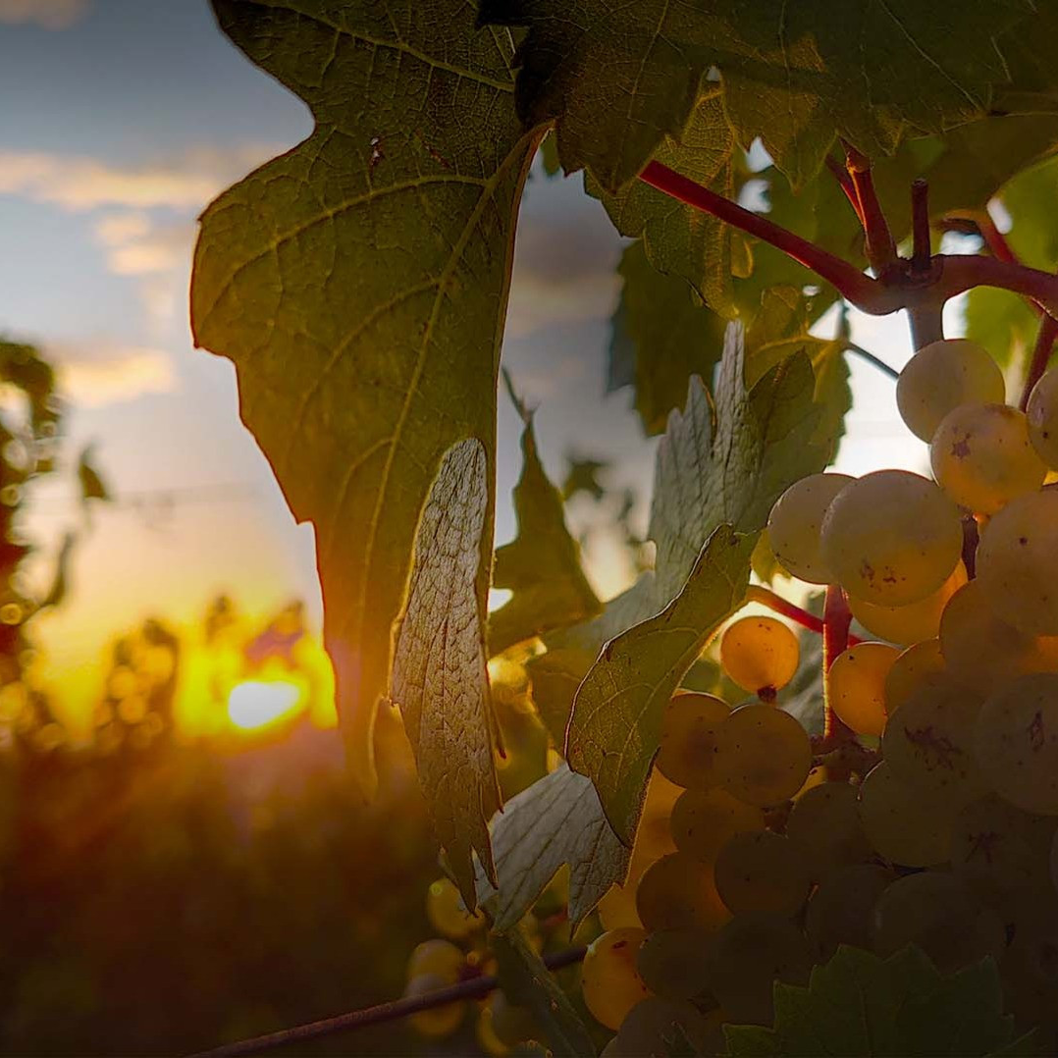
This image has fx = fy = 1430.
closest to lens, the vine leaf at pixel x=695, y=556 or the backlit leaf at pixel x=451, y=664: The backlit leaf
